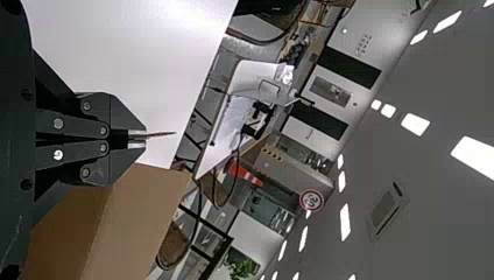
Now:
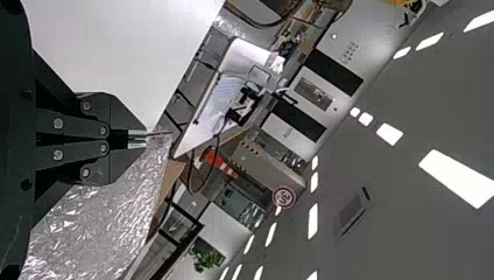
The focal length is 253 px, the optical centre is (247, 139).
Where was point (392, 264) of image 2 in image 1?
[434, 262]
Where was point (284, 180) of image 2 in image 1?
[311, 182]
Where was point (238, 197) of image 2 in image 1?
[266, 203]
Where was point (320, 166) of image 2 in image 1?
[346, 164]
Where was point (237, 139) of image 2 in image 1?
[258, 146]
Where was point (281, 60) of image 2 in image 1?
[290, 68]
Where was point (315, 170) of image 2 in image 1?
[341, 169]
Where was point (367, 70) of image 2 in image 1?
[384, 60]
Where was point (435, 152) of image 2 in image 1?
[467, 139]
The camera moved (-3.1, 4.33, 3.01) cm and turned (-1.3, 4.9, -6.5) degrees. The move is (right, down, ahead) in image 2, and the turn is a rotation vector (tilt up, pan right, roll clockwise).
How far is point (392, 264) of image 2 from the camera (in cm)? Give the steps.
In image 1: (434, 262)
Lens distortion: small
Without the rotation = (434, 262) rotated by (1.3, -4.9, 6.5) degrees = (387, 266)
Disparity in x = 387 - 392 = -5 px, too small to triangulate
Depth by eye ~ 254.4 cm
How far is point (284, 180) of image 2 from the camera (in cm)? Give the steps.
In image 1: (311, 182)
Lens distortion: small
Without the rotation = (311, 182) rotated by (1.3, -4.9, 6.5) degrees = (283, 181)
Disparity in x = 283 - 284 = -1 px, too small to triangulate
Depth by eye ~ 830.1 cm
